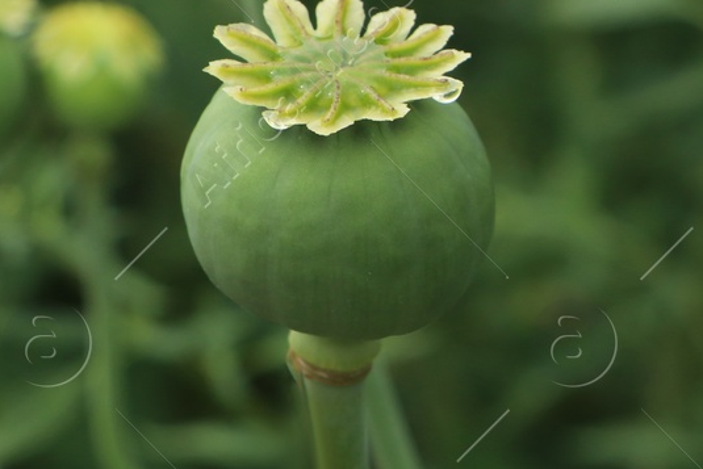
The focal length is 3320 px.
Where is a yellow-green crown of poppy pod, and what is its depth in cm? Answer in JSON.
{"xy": [337, 63], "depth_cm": 45.5}
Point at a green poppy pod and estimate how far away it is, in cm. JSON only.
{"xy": [340, 171], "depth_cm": 45.3}
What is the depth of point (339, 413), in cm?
47.7
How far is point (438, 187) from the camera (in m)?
0.456
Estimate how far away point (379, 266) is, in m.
0.455
